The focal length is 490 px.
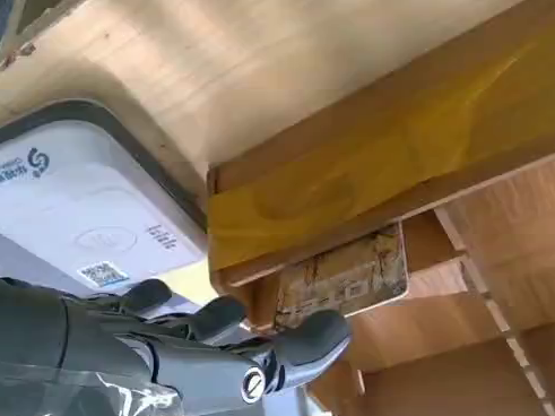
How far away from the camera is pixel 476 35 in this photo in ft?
0.718

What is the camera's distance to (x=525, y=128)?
0.184 metres

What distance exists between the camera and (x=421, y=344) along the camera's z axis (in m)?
0.307

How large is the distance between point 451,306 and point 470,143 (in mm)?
125

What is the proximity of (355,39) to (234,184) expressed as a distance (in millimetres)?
91

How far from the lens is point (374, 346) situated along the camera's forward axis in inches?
12.26

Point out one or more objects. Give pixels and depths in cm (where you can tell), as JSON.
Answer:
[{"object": "brownish card", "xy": [341, 276]}, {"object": "box", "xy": [83, 204], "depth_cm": 22.7}]

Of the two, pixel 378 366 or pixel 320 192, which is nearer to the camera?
pixel 320 192

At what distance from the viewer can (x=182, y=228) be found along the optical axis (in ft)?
0.844

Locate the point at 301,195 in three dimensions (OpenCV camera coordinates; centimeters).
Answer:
(1.0, -0.6, 22.5)

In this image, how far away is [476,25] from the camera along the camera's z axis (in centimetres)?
22.2

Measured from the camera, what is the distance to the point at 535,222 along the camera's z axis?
0.231 meters

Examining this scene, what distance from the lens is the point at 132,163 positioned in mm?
220

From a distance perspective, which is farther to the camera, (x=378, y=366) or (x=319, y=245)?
(x=378, y=366)

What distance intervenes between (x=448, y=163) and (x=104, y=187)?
0.481 ft

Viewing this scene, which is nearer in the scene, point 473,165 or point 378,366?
point 473,165

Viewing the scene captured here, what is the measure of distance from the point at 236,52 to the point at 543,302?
0.208 m

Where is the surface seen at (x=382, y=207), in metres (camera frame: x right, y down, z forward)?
(0.041, 0.000, 0.200)
